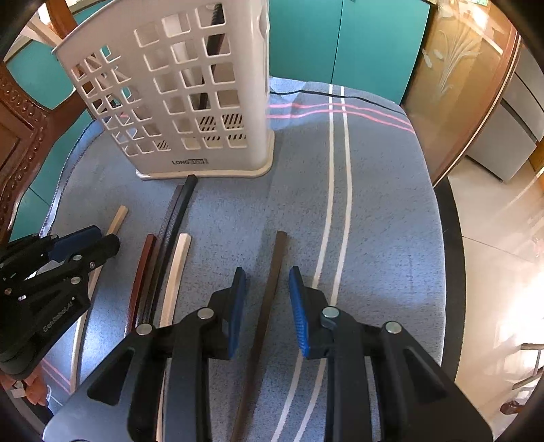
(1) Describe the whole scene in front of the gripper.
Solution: A white lattice basket stands on a blue-grey striped cloth, with several thin sticks in light wood, dark brown and black lying nearby. Black gripper fingers reach in from the bottom around a dark brown stick, and another black gripper is visible at the left. Teal panels are in the background, with a carved wooden piece at the left edge.
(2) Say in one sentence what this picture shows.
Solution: A black gripper is positioned over a dark brown stick on a blue-grey striped cloth, near other sticks and a white lattice basket.
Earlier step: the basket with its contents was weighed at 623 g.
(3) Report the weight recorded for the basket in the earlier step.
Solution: The recorded weight was 623 g.
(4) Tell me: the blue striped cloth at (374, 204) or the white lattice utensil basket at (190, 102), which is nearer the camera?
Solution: the white lattice utensil basket
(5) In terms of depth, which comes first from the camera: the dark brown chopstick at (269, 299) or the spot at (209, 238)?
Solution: the dark brown chopstick at (269, 299)
